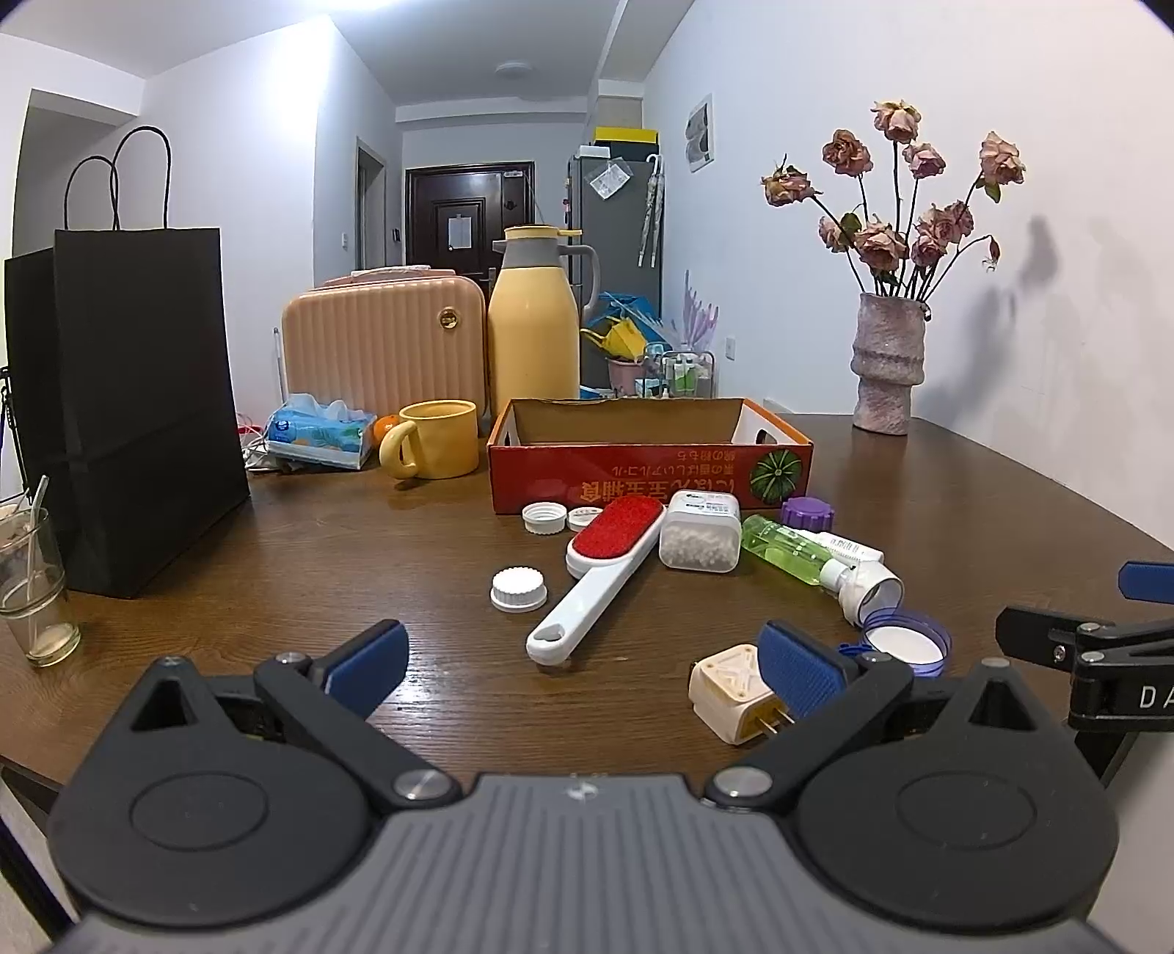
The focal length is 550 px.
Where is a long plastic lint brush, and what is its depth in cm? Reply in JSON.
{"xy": [605, 555], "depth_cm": 40.6}
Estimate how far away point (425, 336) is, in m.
0.73
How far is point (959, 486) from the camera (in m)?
0.62
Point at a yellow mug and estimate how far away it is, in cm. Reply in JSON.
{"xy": [434, 439], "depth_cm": 61.7}
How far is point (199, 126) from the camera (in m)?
2.06
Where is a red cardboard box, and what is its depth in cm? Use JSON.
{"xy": [564, 452], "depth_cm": 51.6}
